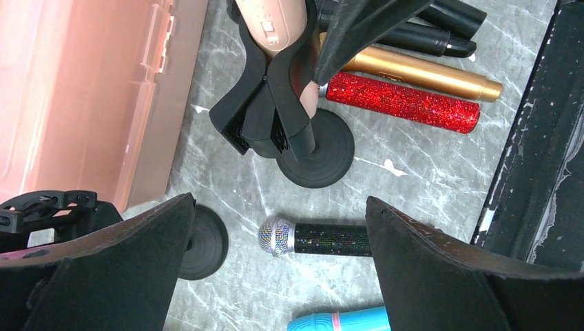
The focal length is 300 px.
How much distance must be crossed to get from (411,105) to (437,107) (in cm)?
3.1

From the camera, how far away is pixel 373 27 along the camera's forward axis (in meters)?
0.160

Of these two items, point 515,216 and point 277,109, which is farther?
point 515,216

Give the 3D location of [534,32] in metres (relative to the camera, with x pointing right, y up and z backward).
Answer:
(0.309, 0.171, -0.374)

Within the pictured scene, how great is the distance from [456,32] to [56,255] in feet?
1.450

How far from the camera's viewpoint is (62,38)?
0.830 ft

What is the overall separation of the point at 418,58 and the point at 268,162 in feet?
0.782

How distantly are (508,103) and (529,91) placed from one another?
0.091 ft

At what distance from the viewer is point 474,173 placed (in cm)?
38.2

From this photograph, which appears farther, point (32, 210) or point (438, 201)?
point (438, 201)

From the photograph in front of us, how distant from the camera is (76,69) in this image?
26.9cm

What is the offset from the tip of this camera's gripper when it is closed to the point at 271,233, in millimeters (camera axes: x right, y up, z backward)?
(-19, -66, -226)

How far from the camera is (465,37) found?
0.369 m

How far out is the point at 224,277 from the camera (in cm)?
43.6

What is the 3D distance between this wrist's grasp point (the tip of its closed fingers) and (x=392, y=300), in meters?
0.067

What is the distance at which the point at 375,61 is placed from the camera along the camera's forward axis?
375 millimetres

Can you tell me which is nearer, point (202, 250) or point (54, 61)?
point (54, 61)

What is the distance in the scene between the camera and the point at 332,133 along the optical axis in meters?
0.400

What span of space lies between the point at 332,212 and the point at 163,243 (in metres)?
0.318

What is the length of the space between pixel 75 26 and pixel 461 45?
418 millimetres

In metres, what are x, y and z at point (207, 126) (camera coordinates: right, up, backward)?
(-0.125, 0.061, -0.446)

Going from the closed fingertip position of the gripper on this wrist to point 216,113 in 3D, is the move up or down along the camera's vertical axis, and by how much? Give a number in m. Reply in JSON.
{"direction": "up", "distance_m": 0.046}

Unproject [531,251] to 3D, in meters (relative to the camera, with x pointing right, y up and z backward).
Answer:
(0.298, -0.104, -0.365)

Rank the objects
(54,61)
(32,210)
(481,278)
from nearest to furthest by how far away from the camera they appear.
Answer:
(481,278) < (32,210) < (54,61)

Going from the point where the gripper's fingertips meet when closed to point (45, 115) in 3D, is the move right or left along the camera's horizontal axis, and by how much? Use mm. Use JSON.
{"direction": "left", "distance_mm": 206}

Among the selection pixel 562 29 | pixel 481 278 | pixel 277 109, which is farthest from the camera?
pixel 562 29

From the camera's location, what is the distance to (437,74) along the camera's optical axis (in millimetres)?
365
